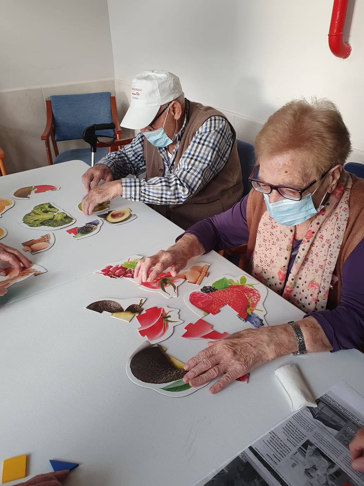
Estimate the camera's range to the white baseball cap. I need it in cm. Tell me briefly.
Somewhere near 157.0 cm.
